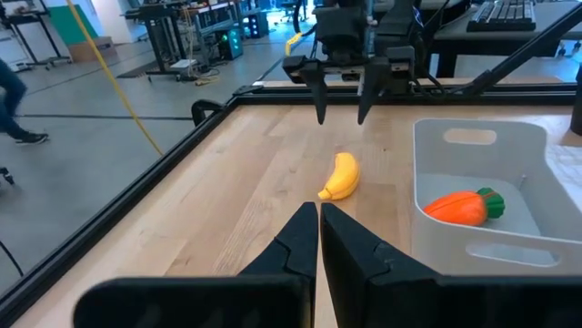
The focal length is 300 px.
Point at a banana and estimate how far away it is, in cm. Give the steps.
Position in the image: (342, 182)
Edges: (332, 174), (356, 185)
Span in pixels = √((356 − 332)² + (185 − 174)²) = 26 px
Physical span ≈ 3.4 cm
Depth = focal length × physical span / span in pixels = 300 × 3.4 / 26 = 39.2 cm
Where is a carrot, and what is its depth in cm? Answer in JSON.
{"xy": [466, 208], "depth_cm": 29.2}
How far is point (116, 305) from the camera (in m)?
0.036
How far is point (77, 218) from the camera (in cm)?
165.9
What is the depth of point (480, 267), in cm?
23.3
